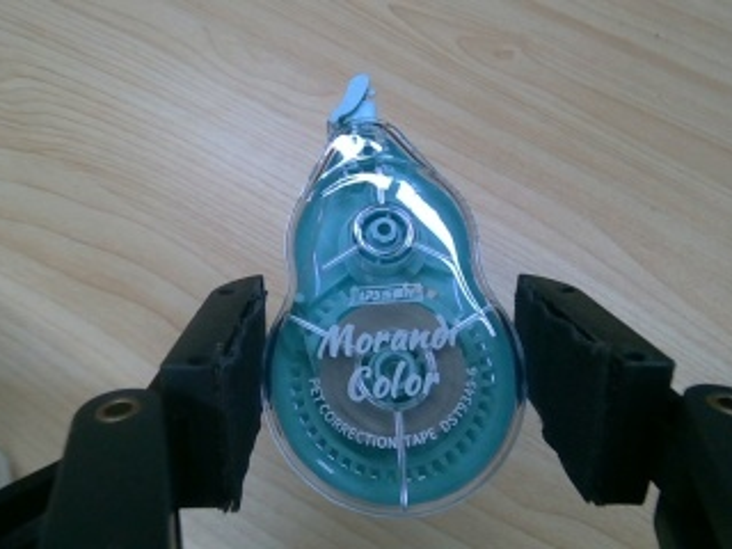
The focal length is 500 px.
Can you tell if pixel <218, 348> is closer to the camera than pixel <504, 88>?
yes

Distance of pixel <195, 390> from the lens, in centimeters?
6.8 cm

Depth of pixel <1, 172> from the viewer, in centimeters?
20.9 cm

So how far away from us is pixel <69, 273> in this picture, in centimeters?
19.5 cm

Check whether pixel <229, 406> lies at a greater depth than pixel <220, 273>.
no

How far are pixel <220, 273> and pixel <229, 406> from each other, in centimeters?
13.3 cm

Find the real distance, not the image one, between pixel <218, 348> and pixel <504, 88>. [centimeters]
20.8 cm

